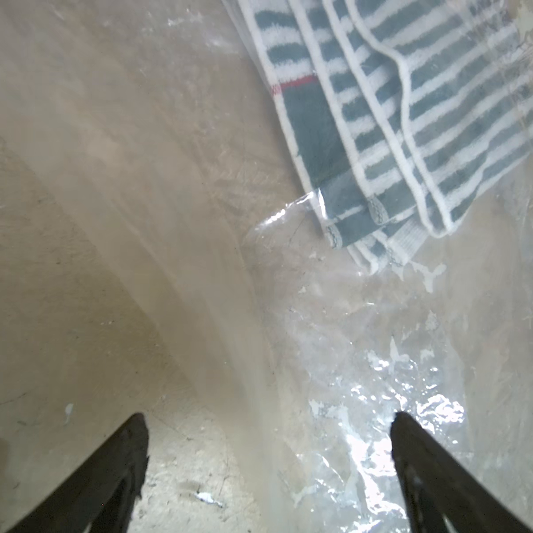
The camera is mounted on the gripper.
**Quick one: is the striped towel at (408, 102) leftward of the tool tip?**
no

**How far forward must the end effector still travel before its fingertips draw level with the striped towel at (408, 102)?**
13.0cm

